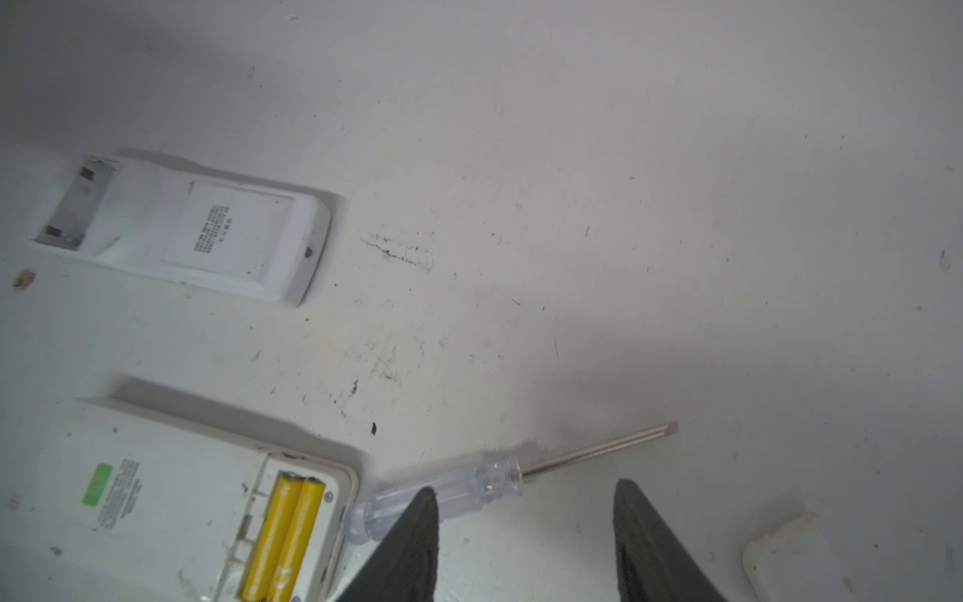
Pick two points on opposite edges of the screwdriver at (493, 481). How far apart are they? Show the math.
Physical size ~ 14.8 cm
Endpoints: (347, 525), (677, 426)
Size in pixels = sqrt((677 - 347)**2 + (525 - 426)**2) = 345 px
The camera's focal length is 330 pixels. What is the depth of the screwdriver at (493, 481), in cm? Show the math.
Distance = focal length * physical size / size in pixels = 330 * 14.8 / 345 = 14.2 cm
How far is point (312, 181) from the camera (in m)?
0.19
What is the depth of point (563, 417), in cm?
15.0
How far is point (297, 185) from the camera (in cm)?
18.8
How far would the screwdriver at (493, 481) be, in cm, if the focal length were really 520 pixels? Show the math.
Distance = focal length * physical size / size in pixels = 520 * 14.8 / 345 = 22.3 cm
